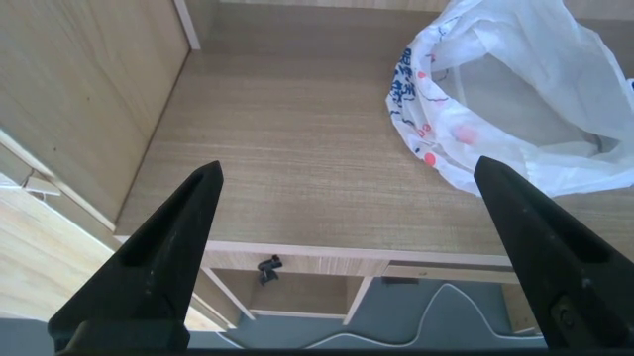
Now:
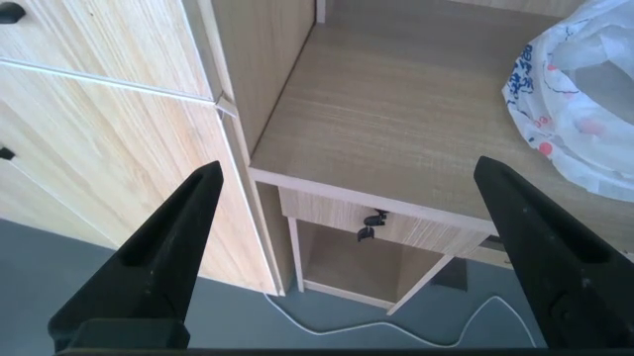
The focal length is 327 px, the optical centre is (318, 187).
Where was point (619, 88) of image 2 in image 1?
[501, 79]
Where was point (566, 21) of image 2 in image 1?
[437, 21]
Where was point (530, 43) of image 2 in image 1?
[408, 46]
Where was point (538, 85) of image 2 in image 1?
[417, 92]
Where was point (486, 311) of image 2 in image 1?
[439, 300]
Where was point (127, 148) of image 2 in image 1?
out of view
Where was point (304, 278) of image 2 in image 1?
[250, 308]
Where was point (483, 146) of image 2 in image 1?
[373, 164]
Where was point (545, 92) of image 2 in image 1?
[422, 100]
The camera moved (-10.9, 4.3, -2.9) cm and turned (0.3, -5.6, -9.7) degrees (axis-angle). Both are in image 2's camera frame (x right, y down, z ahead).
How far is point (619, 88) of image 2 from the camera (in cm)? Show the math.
In image 1: (501, 79)
Lens distortion: small
With the camera's turn undone = (501, 79) rotated by (-0.3, 5.6, 9.7) degrees = (562, 111)
Disparity in x = 562 - 619 = -57 px
Pixels from centre = 562 - 318 = 244 px
Depth = (focal length * move right - pixels from centre * move ahead) / disparity = (327 * (-10.9) - 244 * (-2.9)) / (-57) = (-3564.3 - (-707.6)) / (-57) = -2856.7 / (-57) = 50.1 cm
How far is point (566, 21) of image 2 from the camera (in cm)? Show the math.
In image 1: (437, 21)
Lens distortion: small
With the camera's turn undone = (437, 21) rotated by (-0.3, 5.6, 9.7) degrees = (502, 42)
Disparity in x = 502 - 566 = -64 px
Pixels from centre = 502 - 318 = 184 px
Depth = (focal length * move right - pixels from centre * move ahead) / disparity = (327 * (-10.9) - 184 * (-2.9)) / (-64) = (-3564.3 - (-533.6)) / (-64) = -3030.7 / (-64) = 47.4 cm
